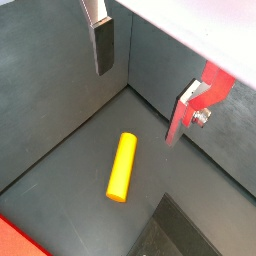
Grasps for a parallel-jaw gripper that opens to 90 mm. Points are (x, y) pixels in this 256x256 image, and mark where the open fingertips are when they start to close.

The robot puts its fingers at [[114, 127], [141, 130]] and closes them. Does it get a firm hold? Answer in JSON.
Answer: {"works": false, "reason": "misses"}

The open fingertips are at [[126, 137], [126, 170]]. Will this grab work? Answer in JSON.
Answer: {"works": false, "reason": "finger_hits_object"}

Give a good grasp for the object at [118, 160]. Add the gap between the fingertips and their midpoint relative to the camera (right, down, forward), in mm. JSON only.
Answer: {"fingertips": [[109, 162], [137, 171]], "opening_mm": 57, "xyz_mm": [-4, 55, 302]}

